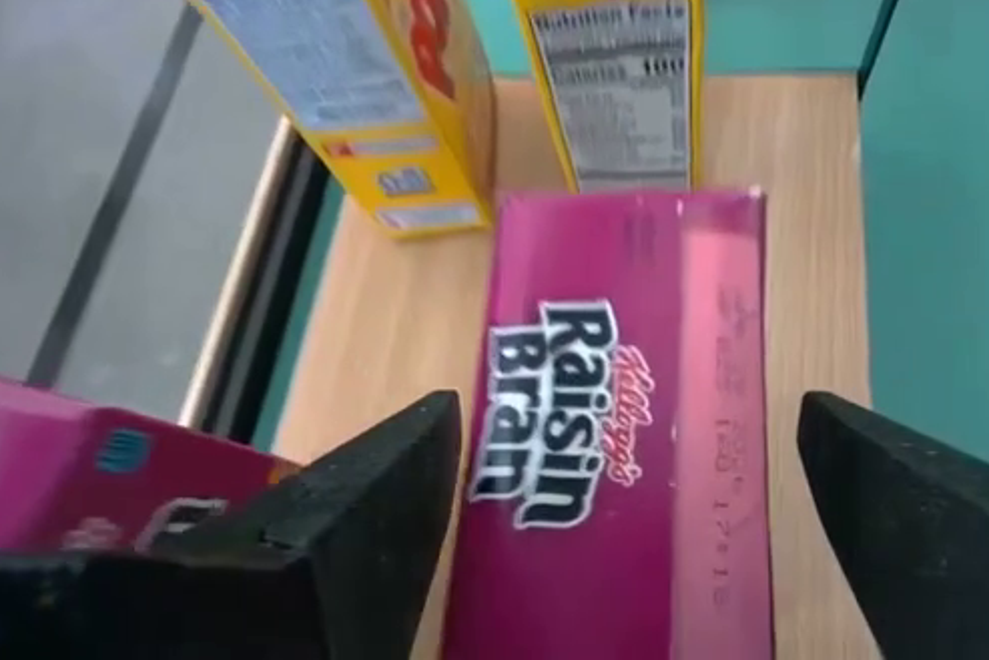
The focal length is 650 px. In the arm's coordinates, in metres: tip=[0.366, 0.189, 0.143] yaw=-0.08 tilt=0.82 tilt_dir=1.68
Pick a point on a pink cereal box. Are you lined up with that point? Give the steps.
Pink cereal box: at (618, 420)
Spot straight below the gripper: (633, 418)
Error right in the picture ≈ 0.001 m
Error up in the picture ≈ -0.007 m
Picture right, in the arm's axes = (cos(yaw), sin(yaw)) = (cos(-0.08), sin(-0.08)) = (0.997, -0.080)
Picture up, in the arm's axes = (-sin(yaw), cos(yaw)) = (0.080, 0.997)
Move = error right × picture right + error up × picture up = 0.001 × (0.997, -0.080) + (-0.007) × (0.080, 0.997) = (0.000, -0.007) m
Target = tip + move = (0.366, 0.189) + (0.000, -0.007) = (0.366, 0.182) m
Distance to move = √(0.000² + (-0.007)²) = 0.007 m
Lined up (within 0.02 m)? 0.007 < 0.02, so yes
